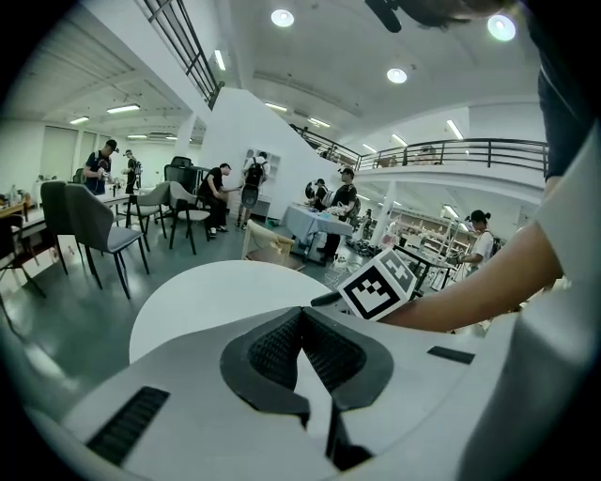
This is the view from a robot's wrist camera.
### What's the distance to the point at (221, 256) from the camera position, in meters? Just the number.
1.708

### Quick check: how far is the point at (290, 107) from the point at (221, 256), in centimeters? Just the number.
908.9

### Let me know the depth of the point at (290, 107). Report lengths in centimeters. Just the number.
647.6

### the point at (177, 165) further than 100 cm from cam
yes

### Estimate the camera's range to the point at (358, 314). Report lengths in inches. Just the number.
6.2

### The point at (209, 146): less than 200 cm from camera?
no

